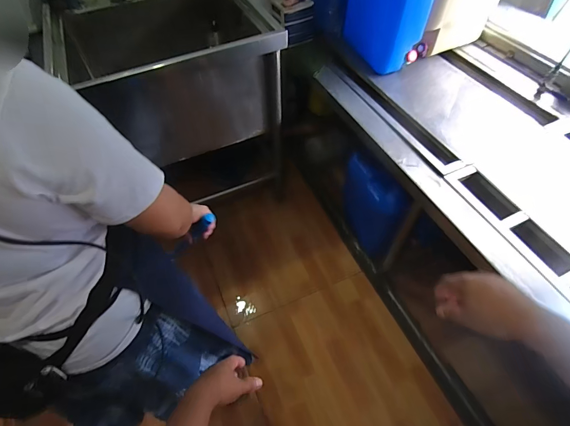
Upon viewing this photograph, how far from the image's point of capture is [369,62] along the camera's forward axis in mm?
1413

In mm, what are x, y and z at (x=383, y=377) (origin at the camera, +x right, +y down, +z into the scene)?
(375, 627, 1360)

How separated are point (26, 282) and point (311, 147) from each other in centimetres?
168.5

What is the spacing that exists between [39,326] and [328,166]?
1.63m

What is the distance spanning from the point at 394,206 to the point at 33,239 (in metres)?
1.21

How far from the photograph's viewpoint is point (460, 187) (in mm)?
1029

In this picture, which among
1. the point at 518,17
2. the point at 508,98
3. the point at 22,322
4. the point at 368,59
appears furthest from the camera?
the point at 518,17

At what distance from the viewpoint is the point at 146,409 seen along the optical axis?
33.65 inches

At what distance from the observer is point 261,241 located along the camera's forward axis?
167.9 centimetres

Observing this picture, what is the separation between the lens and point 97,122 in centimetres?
40.4

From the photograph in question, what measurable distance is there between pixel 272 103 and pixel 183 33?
2.080ft

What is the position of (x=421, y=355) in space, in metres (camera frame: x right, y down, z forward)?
(0.550, 0.577, 1.449)

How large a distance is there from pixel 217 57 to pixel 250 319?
41.22 inches

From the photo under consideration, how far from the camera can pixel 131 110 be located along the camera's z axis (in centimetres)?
112.4

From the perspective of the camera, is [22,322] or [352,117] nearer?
[22,322]

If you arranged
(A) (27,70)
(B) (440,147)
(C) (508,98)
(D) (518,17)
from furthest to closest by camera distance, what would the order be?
(D) (518,17), (C) (508,98), (B) (440,147), (A) (27,70)

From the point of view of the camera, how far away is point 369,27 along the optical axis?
4.462 ft

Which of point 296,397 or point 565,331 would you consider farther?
point 296,397

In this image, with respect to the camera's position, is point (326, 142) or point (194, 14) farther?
point (326, 142)

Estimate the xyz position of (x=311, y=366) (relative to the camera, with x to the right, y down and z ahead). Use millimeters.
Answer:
(99, 593, 1358)

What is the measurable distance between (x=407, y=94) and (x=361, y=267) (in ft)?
2.70

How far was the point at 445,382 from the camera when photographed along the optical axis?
54.97 inches

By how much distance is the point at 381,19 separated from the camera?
1.29m
